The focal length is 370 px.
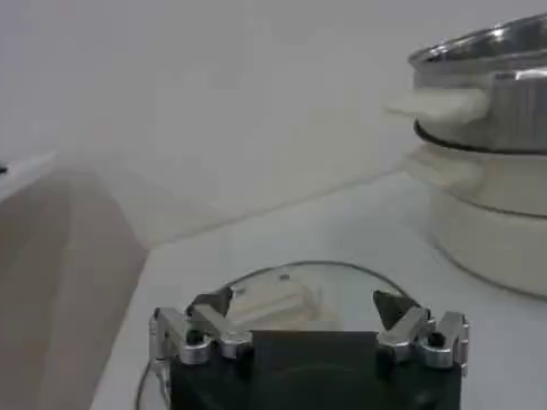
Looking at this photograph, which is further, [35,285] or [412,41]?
[35,285]

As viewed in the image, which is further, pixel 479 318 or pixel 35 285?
pixel 35 285

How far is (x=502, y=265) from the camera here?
34.2 centimetres

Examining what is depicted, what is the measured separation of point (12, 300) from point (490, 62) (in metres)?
0.82

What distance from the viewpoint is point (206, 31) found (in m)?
0.55

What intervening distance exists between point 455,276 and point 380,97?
34.2cm

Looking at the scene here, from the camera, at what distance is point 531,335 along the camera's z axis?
303 millimetres

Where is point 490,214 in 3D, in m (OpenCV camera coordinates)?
(0.201, 0.009, 0.331)

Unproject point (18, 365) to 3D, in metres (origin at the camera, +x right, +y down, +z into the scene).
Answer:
(-0.509, 0.322, 0.749)

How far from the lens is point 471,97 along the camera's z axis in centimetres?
28.4

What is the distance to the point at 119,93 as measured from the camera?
575 millimetres

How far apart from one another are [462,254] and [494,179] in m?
0.11

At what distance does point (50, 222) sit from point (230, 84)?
15.33 inches

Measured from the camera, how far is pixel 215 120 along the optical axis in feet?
1.99

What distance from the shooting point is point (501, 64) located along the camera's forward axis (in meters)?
0.26

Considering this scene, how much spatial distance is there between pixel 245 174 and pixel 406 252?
1.011 feet

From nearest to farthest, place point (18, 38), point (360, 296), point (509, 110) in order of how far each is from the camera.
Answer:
point (509, 110) < point (360, 296) < point (18, 38)

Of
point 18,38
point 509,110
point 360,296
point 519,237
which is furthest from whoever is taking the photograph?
point 18,38

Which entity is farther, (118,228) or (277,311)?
(118,228)

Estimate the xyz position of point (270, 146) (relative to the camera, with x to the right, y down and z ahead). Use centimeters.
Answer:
(-0.5, -10.0, 63.0)

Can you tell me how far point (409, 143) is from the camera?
2.130 feet

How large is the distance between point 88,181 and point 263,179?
0.29m

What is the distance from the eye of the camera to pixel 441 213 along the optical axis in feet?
1.33
